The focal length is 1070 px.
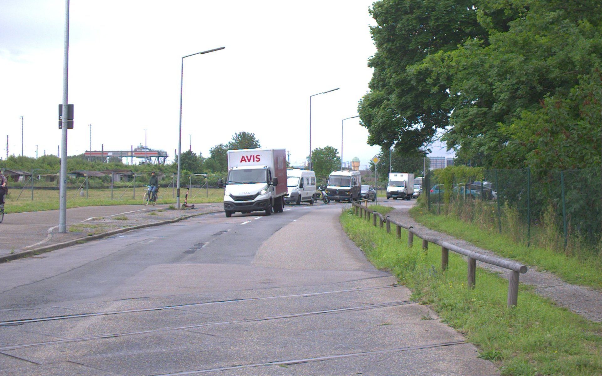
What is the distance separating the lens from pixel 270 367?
8.82 m

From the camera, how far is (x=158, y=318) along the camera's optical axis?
38.4 feet

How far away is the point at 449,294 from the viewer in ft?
43.7

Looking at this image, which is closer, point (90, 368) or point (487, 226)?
point (90, 368)

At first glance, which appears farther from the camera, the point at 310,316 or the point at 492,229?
the point at 492,229

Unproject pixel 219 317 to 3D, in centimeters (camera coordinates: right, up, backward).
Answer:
(-87, -146, -1184)

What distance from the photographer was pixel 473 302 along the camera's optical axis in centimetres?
1228

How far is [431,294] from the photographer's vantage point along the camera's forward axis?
45.6ft

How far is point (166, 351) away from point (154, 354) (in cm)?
17

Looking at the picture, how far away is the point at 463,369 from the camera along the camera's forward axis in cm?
857

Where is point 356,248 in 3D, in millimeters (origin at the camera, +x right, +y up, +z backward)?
(1230, -1389, -23151)

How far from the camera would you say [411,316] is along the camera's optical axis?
12115mm

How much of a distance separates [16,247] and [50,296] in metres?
9.07

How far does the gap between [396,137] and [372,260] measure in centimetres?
3001

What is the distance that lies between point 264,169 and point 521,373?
135 ft

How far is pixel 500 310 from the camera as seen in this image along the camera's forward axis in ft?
37.9

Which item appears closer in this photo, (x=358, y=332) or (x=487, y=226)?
(x=358, y=332)

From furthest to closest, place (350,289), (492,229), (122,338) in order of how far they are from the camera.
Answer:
(492,229)
(350,289)
(122,338)

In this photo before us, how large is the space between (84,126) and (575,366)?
876 inches

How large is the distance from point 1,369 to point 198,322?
10.4ft

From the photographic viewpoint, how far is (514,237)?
953 inches

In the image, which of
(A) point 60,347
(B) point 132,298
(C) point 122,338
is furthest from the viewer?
(B) point 132,298

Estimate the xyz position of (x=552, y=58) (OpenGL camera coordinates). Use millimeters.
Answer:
(6580, 3236, -27888)
